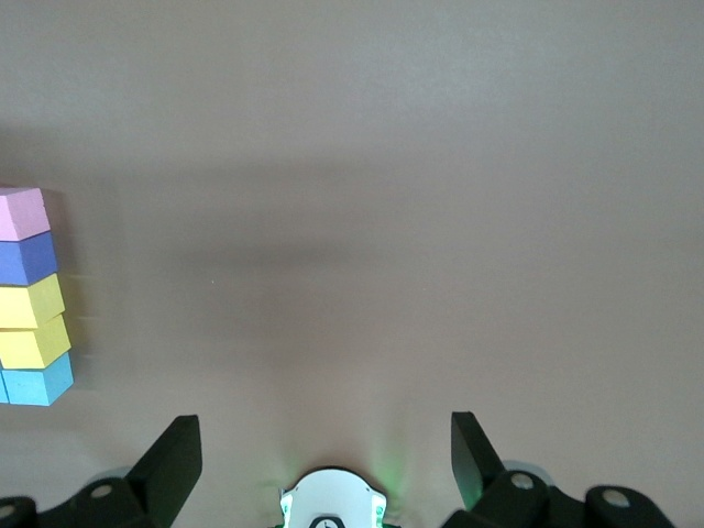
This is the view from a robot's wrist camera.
Which is at a greater distance from the camera, the spot at <369, 416> or the spot at <576, 244>? Reply in plain English.
Measured from the camera, the farther of the spot at <369, 416> and the spot at <576, 244> is the spot at <369, 416>.

